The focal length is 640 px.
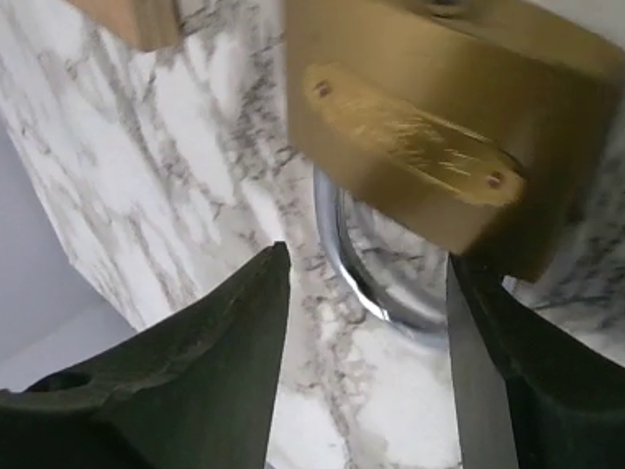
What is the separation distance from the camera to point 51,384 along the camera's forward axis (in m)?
0.080

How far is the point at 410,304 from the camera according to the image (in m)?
0.186

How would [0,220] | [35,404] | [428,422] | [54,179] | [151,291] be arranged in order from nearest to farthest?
1. [35,404]
2. [428,422]
3. [151,291]
4. [54,179]
5. [0,220]

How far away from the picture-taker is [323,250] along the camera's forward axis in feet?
0.629

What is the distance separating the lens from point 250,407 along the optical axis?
0.117 m

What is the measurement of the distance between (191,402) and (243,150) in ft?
0.443

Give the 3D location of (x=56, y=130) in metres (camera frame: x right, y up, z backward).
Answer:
(-0.139, 0.058, -0.368)

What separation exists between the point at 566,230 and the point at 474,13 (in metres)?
0.050

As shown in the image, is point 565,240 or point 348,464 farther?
point 348,464

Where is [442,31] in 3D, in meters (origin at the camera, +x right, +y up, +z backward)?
(0.020, 0.032, -0.098)

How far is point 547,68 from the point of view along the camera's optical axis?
0.299ft

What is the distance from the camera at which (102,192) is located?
0.367m

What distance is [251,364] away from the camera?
11.7cm

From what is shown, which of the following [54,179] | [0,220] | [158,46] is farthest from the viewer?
[0,220]

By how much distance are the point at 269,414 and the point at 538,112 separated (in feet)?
0.262

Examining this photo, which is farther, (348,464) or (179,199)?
(348,464)

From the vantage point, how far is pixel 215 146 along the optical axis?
22.5 cm

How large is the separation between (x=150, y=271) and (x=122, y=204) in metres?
0.049

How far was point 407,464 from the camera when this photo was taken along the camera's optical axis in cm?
25.7

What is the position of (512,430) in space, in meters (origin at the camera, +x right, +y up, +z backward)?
(0.023, -0.022, -0.073)

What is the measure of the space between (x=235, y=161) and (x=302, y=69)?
9.3 centimetres

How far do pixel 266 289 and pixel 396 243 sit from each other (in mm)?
55

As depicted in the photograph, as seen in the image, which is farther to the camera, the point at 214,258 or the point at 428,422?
the point at 214,258
